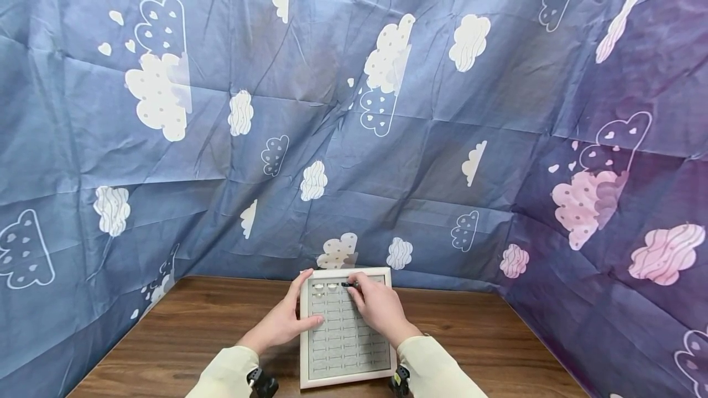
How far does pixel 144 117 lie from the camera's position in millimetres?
551

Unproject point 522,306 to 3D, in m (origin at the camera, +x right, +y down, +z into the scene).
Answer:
(0.503, 0.335, 0.740)

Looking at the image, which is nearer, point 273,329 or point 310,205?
point 273,329

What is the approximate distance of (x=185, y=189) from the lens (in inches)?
25.99

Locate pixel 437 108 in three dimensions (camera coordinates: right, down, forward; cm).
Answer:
(22.6, -24.3, 63.7)

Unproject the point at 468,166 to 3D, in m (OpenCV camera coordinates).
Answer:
(0.346, -0.101, 0.728)

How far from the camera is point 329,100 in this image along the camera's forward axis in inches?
25.60

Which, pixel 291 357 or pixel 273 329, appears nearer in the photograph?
pixel 273 329

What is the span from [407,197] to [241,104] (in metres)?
0.51

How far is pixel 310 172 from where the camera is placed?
71.9 centimetres

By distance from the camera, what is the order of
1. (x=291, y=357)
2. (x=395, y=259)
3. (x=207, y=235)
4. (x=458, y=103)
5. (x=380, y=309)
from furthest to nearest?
(x=395, y=259) → (x=207, y=235) → (x=458, y=103) → (x=291, y=357) → (x=380, y=309)

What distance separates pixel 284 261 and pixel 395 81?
25.52 inches

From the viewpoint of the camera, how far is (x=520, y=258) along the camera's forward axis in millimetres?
759

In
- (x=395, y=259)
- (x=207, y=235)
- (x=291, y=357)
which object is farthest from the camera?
(x=395, y=259)

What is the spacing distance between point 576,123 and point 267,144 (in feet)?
2.28

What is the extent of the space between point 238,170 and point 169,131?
174mm

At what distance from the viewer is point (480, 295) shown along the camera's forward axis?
830 mm

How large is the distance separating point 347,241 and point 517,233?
0.49 meters

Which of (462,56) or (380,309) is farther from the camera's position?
(462,56)

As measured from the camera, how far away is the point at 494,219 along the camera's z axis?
0.76 metres

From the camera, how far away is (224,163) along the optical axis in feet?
2.29

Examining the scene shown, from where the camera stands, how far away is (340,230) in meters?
0.77

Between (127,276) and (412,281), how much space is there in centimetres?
75.3
